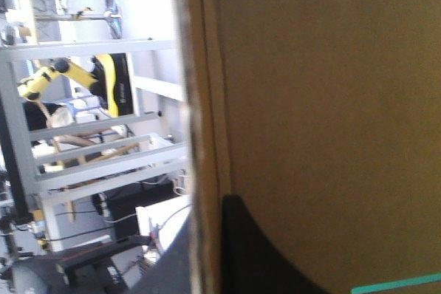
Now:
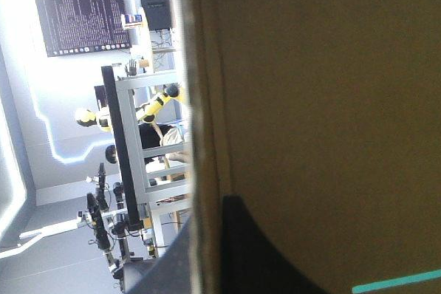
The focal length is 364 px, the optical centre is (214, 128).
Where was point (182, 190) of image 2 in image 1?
[78, 177]
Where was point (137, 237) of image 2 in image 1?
[26, 231]
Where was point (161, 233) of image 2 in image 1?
[55, 225]
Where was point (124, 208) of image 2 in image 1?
[8, 200]
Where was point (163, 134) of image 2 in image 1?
[51, 114]
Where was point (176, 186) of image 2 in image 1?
[71, 173]
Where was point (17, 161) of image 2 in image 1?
out of view
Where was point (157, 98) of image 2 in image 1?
[43, 73]
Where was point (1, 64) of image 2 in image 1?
out of view
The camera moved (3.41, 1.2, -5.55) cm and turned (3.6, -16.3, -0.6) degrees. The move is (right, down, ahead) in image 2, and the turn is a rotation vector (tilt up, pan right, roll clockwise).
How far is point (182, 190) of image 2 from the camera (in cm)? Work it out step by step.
In image 1: (78, 177)
Lens distortion: small
Without the rotation = (78, 177) rotated by (-3.6, 16.3, 0.6) degrees = (186, 196)
Parallax in y = 196 − 190 = 6 px, too small to triangulate
Depth by eye ≈ 197.4 cm
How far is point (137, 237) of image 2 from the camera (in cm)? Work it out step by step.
In image 1: (26, 231)
Lens distortion: small
Without the rotation = (26, 231) rotated by (-3.6, 16.3, 0.6) degrees = (140, 244)
Parallax in y = 244 − 237 = 7 px, too small to triangulate
Depth by eye ≈ 200.9 cm
